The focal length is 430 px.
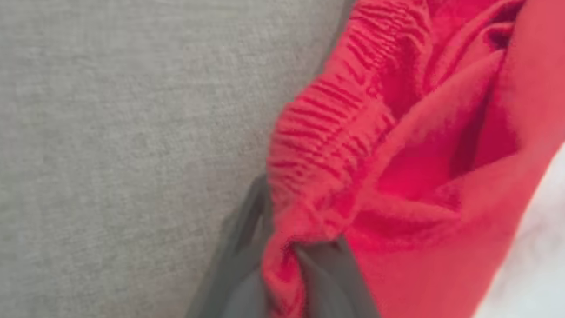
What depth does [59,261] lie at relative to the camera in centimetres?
11.3

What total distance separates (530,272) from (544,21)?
0.109m

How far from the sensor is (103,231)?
12.0cm

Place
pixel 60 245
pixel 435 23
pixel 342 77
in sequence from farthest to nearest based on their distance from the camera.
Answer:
pixel 435 23 → pixel 342 77 → pixel 60 245

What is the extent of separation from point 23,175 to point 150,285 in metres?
0.046

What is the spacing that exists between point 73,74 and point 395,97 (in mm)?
107

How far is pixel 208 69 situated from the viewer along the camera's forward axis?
154 millimetres

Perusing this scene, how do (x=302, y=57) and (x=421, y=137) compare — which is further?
(x=302, y=57)

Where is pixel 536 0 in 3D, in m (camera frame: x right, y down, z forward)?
(0.107, -0.067, 0.176)

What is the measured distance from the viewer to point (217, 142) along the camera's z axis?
14.3 cm

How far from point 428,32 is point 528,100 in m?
0.042

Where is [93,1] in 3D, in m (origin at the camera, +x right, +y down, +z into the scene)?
(-0.066, -0.055, 0.150)

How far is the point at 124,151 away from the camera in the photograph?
0.131m

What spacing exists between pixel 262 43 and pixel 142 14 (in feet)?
0.147

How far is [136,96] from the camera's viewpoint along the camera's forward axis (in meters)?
0.140

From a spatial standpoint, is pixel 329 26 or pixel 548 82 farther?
pixel 329 26

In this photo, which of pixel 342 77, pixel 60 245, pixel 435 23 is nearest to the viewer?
pixel 60 245

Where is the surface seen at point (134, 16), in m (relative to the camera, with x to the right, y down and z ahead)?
(-0.053, -0.051, 0.153)

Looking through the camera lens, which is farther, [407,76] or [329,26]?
[329,26]

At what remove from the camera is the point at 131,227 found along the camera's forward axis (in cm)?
12.3

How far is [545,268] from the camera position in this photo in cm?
11.8

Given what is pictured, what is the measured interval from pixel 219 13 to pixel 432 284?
12.4 cm

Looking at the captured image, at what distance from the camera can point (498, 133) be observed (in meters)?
0.144
